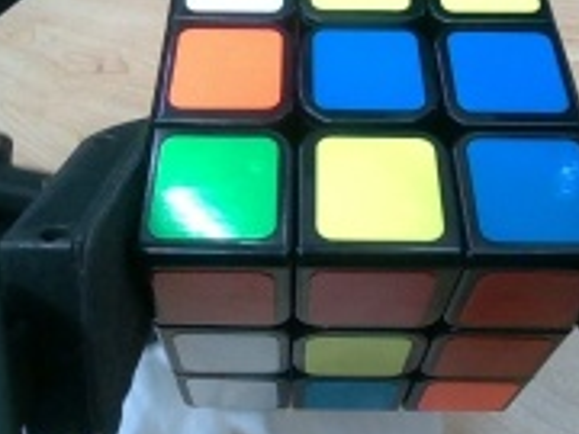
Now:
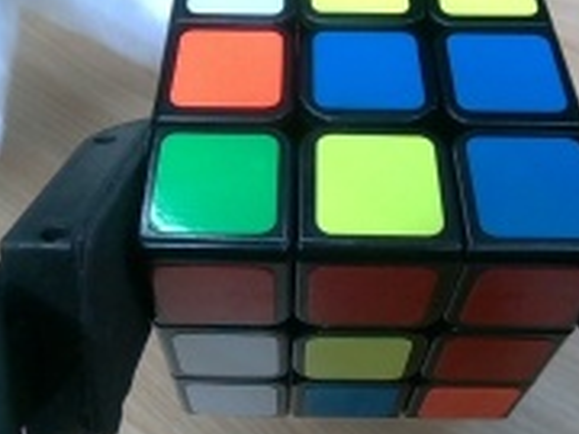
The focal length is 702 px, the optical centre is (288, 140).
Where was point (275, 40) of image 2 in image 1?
moved
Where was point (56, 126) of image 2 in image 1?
hidden
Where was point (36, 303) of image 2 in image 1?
on the gripper
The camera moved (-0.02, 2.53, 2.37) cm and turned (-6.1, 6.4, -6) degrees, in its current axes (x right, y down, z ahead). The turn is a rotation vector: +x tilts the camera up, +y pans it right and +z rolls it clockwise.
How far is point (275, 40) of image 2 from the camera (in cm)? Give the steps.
Match in image 1: it moved, so can't triangulate
Estimated depth: about 8.7 cm
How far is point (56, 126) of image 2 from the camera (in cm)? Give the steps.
Match in image 1: hidden, so can't triangulate
Estimated depth: about 24.5 cm
